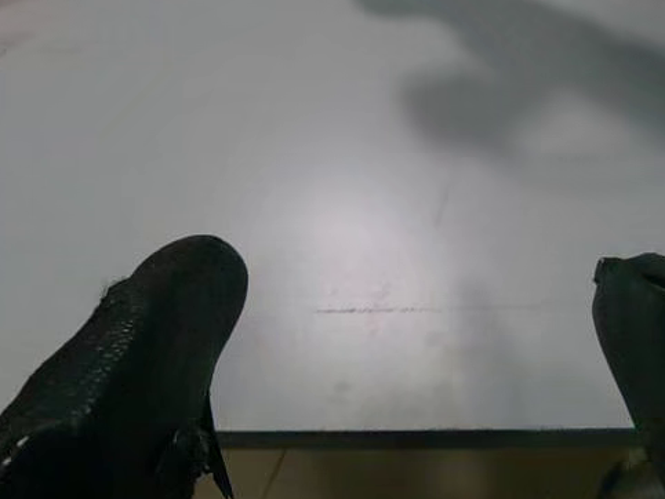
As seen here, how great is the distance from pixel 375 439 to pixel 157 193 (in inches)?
4.90

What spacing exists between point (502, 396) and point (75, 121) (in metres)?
0.21

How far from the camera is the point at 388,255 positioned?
0.653 ft

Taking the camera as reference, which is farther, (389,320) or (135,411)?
(389,320)

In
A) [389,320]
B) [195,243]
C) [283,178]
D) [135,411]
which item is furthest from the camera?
[283,178]

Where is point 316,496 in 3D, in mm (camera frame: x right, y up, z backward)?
(-22, -365, -860)

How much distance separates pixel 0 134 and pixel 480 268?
211 mm

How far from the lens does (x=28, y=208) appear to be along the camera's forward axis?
8.90 inches

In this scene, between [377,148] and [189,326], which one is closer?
[189,326]

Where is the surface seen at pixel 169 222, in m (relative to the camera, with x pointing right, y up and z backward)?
(-0.061, 0.010, -0.215)

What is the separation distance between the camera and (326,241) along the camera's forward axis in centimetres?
20.4

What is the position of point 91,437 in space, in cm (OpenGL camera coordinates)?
(-2.5, -1.9, -6.1)

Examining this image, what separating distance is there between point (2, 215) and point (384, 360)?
15.8 cm

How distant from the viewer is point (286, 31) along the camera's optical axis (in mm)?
278

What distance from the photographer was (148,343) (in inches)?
2.74

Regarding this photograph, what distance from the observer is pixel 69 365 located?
0.216 ft

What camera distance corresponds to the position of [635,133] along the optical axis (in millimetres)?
219

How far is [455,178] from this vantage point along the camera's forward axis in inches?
8.45

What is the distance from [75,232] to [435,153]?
0.460 ft

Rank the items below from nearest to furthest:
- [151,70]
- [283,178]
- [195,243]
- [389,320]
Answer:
[195,243] → [389,320] → [283,178] → [151,70]

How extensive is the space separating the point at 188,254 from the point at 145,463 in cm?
3.3

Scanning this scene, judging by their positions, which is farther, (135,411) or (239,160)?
(239,160)

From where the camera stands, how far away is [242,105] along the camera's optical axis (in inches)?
9.79
